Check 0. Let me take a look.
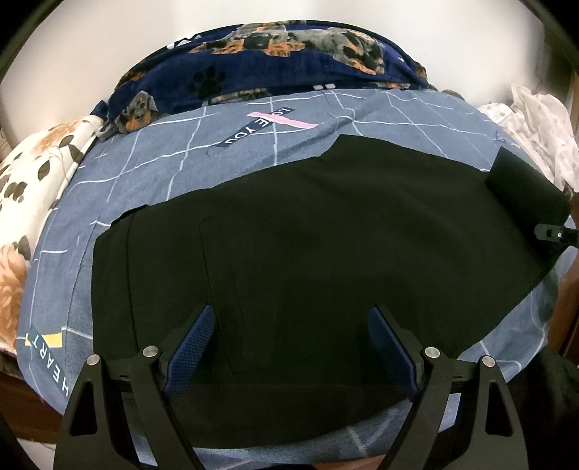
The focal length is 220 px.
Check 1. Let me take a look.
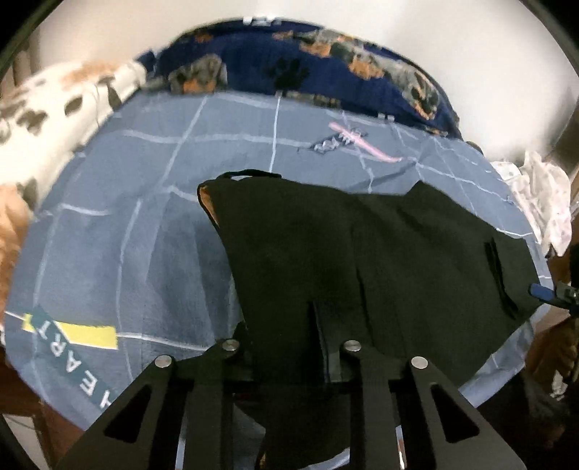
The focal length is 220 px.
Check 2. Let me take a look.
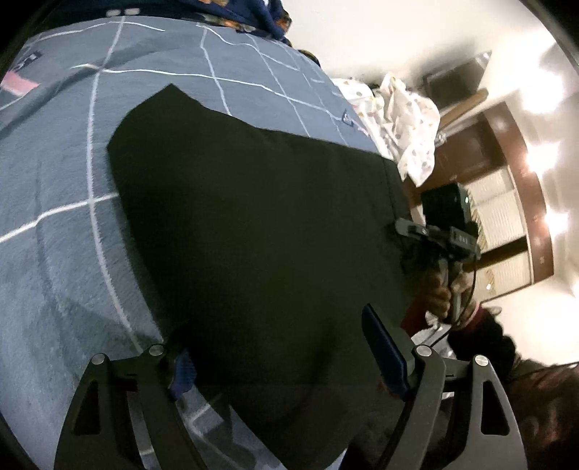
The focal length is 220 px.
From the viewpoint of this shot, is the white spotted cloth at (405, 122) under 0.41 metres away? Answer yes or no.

no

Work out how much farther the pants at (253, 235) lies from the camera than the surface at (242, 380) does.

0.028 metres

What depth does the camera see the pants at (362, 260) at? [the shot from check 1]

0.171 metres

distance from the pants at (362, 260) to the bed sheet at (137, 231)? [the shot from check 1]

0.182 metres

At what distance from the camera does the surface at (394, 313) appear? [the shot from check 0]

0.128 metres

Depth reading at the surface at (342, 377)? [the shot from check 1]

0.065 metres

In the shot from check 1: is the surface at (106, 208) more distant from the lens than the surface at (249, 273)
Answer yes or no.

yes

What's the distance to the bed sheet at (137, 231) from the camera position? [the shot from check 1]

0.146 metres

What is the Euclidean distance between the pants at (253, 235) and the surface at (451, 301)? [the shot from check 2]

0.299 metres

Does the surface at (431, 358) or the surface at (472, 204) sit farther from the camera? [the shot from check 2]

the surface at (472, 204)

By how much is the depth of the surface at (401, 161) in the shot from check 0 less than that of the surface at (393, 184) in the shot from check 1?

0.058 metres

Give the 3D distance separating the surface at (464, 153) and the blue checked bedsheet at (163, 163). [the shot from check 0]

0.452 metres

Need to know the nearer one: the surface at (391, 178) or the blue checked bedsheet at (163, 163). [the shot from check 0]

the surface at (391, 178)

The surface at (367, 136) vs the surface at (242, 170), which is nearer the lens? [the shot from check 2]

the surface at (242, 170)

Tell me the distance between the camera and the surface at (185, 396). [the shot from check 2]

0.083 metres

